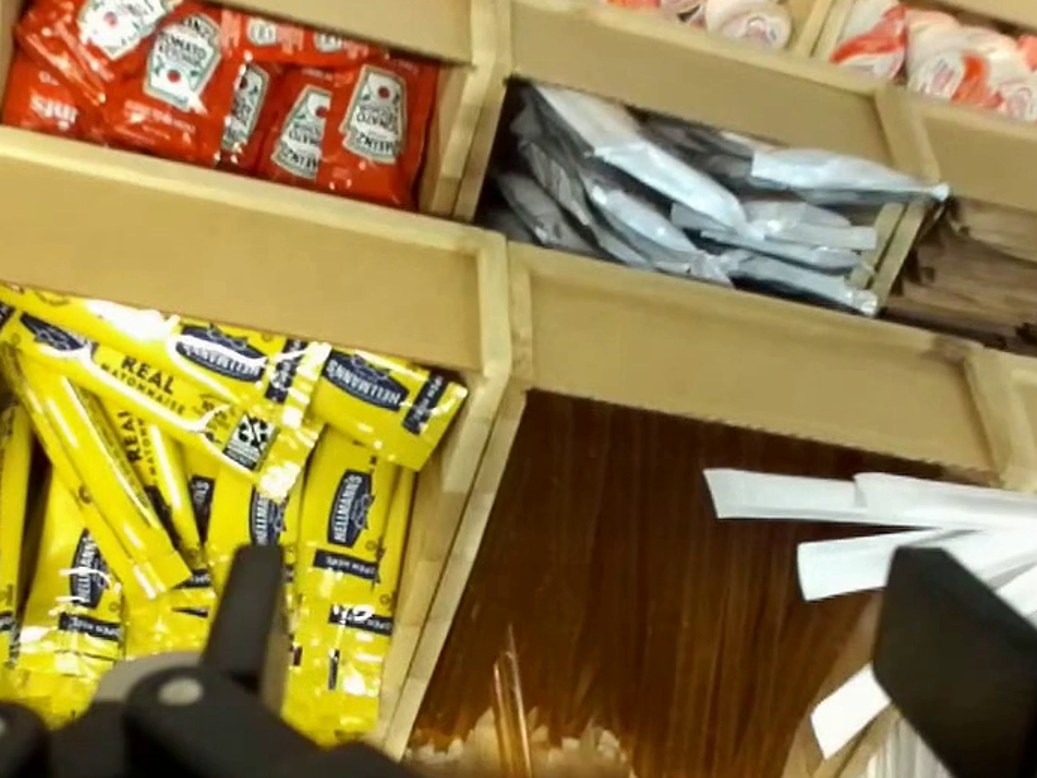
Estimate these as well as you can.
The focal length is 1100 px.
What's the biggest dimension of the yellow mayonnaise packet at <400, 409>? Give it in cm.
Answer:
3.9 cm
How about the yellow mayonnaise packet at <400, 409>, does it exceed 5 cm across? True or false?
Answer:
False
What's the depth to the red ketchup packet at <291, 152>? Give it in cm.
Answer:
39.4 cm
